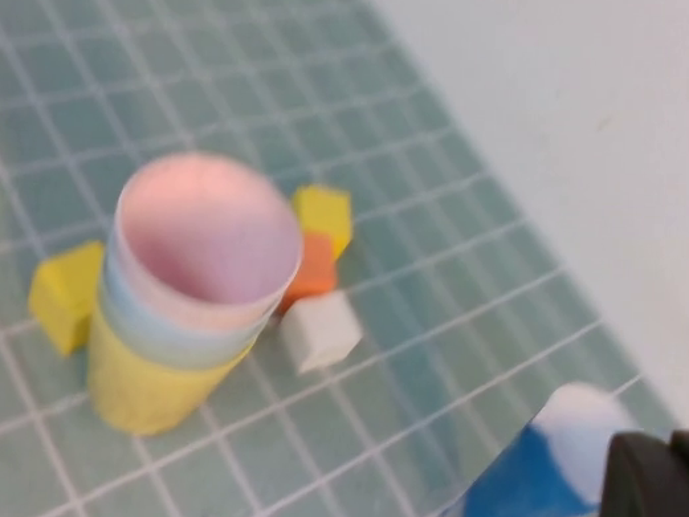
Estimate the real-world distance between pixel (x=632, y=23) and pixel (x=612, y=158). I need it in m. 0.097
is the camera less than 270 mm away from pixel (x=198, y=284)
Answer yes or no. No.
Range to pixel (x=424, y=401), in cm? 51.7
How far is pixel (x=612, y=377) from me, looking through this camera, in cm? 60.8
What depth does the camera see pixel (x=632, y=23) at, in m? 0.569
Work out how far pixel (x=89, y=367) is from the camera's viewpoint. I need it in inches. 15.4
